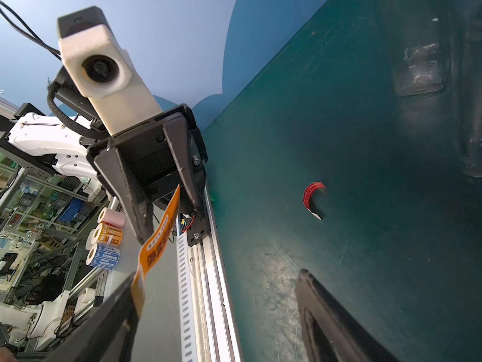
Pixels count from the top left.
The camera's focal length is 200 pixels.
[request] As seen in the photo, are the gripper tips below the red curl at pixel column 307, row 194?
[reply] Yes.
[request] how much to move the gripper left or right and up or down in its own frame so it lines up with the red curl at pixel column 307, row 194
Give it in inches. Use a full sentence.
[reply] The sideways and vertical offset from the gripper's axis to the red curl at pixel column 307, row 194 is 6.1in to the right and 4.0in down.
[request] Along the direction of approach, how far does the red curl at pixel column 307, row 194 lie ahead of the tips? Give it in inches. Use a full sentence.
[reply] Along the tool axis, the red curl at pixel column 307, row 194 sits beyond the tool tip by 9.0in.
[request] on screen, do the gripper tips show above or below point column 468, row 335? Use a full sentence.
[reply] The gripper tips appear above point column 468, row 335 in the shot.
